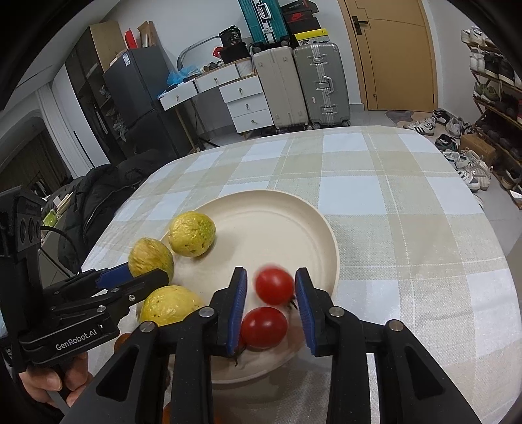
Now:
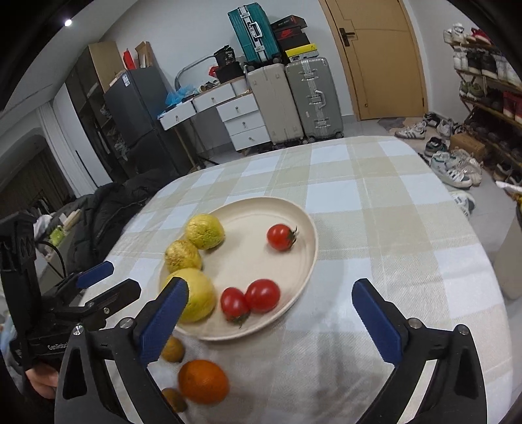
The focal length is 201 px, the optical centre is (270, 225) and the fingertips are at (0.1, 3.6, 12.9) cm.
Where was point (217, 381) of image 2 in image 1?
out of view
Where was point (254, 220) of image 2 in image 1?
[255, 219]
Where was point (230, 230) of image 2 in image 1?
[225, 229]
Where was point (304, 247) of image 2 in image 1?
[318, 259]
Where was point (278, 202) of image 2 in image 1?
[284, 197]
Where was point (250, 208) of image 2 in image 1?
[250, 203]
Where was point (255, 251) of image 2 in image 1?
[254, 260]
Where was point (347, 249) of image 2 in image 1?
[371, 267]
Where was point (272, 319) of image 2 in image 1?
[277, 363]
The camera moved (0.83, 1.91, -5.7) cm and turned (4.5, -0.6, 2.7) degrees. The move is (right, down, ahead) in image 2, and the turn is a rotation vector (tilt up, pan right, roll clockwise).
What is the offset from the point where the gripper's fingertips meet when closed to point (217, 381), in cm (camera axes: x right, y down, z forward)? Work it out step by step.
Match in image 1: out of view, so can't triangulate
Depth ~ 12.5 cm
Right of the camera ~ -4.4 cm
Down from the camera ~ 13.0 cm
Offset = (right, down, depth) - fingertips = (-4.4, 13.0, 12.5) - (0.1, 3.6, 12.9) = (-4.5, 9.4, -0.4) cm
Between the fingers? no
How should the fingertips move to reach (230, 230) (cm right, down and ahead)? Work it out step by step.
Match in image 1: (225, 229)
Lens distortion: small
Without the rotation = (225, 229) rotated by (-4.5, 0.6, -2.7) degrees = (228, 247)
Disparity in y = 247 - 230 = 17 px
Pixels from centre = 247 - 225 = 22 px
Depth = (focal length * move down - pixels from centre * move ahead) / disparity = (201 * 1.91 - 22 * (-5.7)) / 17 = (383.91 - (-125.4)) / 17 = 509.31 / 17 = 30.0 cm
Right of the camera ~ -6.1 cm
Down from the camera ~ 0.7 cm
Offset = (right, down, depth) - fingertips = (-6.1, 0.7, 30.0) - (0.1, 3.6, 12.9) = (-6.2, -2.9, 17.1) cm
Between the fingers? no
